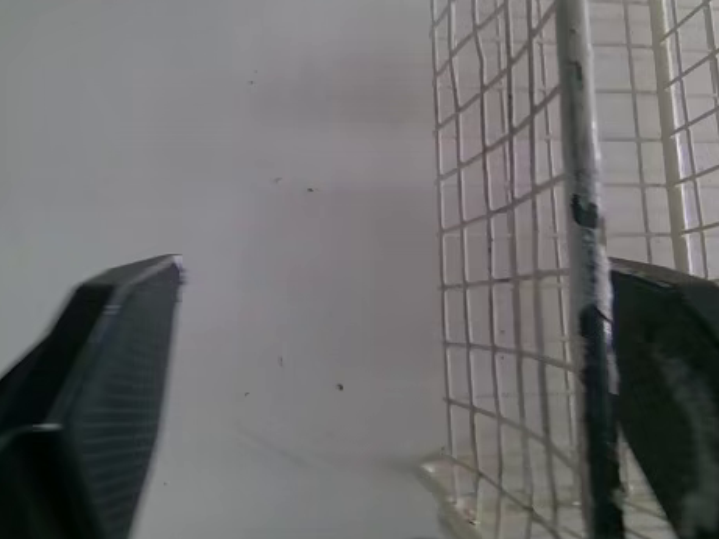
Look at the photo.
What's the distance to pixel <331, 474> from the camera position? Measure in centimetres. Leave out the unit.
17.3

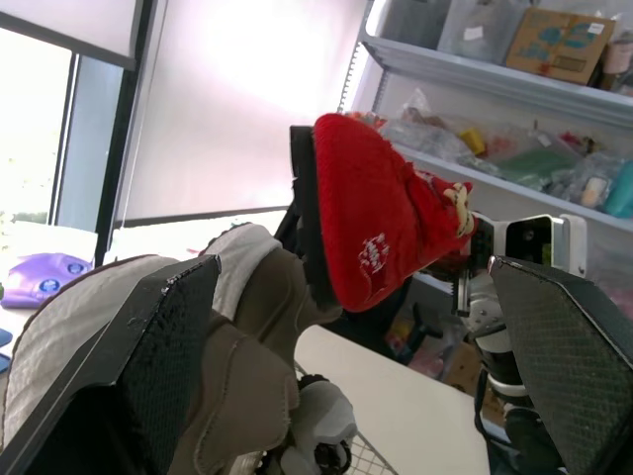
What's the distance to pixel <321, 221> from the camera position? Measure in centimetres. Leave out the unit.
13.2

